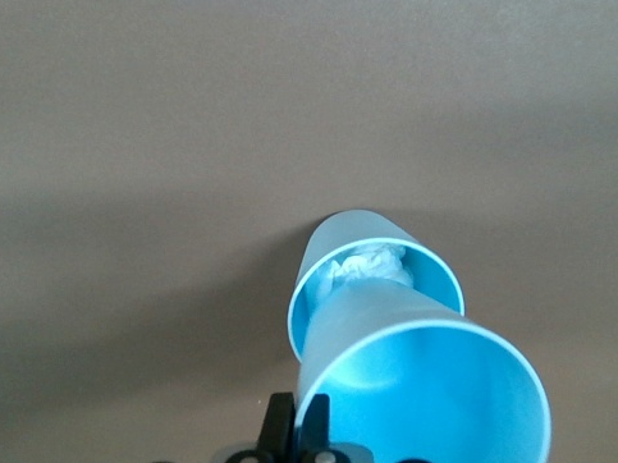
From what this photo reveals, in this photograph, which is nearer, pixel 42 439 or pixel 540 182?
pixel 540 182

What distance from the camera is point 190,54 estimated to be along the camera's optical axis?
10.11 inches

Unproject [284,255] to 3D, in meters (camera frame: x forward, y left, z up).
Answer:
(0.283, 0.014, -0.013)

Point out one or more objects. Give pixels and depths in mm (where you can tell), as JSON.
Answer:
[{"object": "bright blue cup", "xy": [433, 403], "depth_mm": 201}, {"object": "standing cup", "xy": [367, 280]}]

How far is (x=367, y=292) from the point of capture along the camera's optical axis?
20.9 cm

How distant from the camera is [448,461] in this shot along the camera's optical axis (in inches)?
6.96

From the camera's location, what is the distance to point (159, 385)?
0.994 feet

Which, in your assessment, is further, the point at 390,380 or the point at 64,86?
the point at 64,86

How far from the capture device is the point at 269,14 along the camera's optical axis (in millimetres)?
252

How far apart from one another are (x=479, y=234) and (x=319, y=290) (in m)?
0.11

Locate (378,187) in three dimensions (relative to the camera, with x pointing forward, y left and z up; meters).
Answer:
(0.276, -0.039, 0.025)

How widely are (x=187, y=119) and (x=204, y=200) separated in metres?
0.04

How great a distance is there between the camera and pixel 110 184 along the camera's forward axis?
10.73 inches

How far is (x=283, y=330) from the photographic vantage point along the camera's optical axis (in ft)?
0.97

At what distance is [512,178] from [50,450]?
12.82 inches

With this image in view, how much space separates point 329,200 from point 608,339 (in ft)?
0.66

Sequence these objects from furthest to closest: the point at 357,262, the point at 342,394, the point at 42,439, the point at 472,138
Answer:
the point at 42,439 → the point at 472,138 → the point at 357,262 → the point at 342,394

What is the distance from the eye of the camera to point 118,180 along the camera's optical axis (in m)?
0.27
